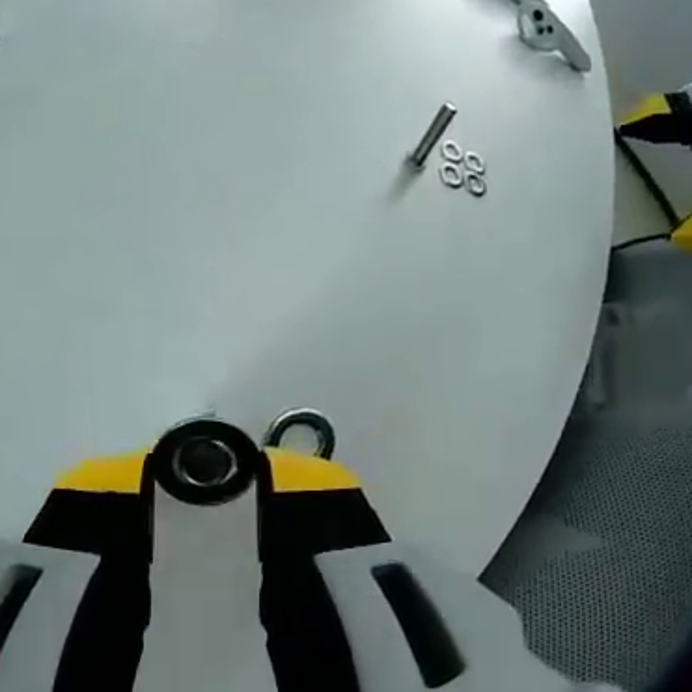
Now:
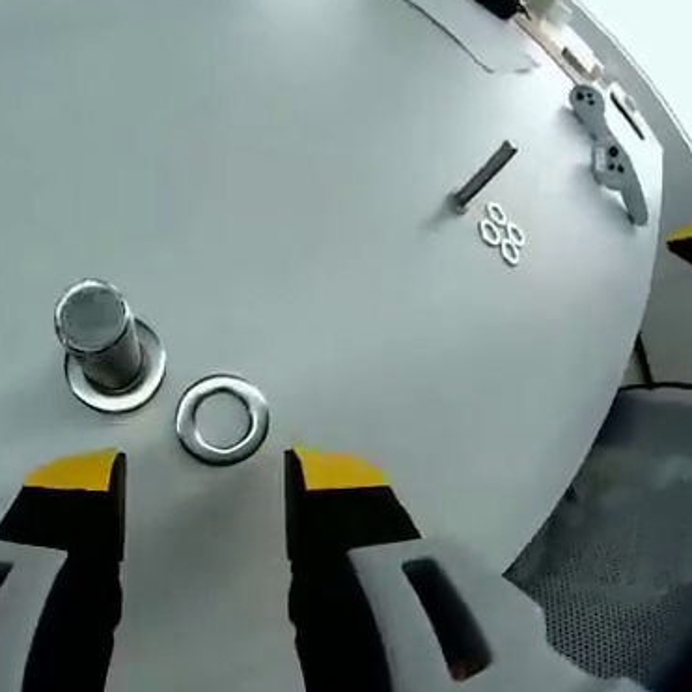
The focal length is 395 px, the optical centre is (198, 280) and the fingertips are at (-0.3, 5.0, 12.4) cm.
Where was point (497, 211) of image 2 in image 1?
[451, 148]
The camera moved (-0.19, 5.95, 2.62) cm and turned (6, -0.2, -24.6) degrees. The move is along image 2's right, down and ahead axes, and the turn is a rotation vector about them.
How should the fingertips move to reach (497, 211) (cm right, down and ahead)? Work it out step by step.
Same point in image 1: (451, 148)
Lens distortion: too large to triangulate
Depth ≈ 21.4 cm
Right of the camera ≈ 20.8 cm
Down from the camera ≈ -4.7 cm
Offset = (right, down, depth) - fingertips = (20.8, -4.7, 21.4) - (-0.3, 5.0, 12.4) = (21.1, -9.7, 9.0) cm
Between the fingers? no
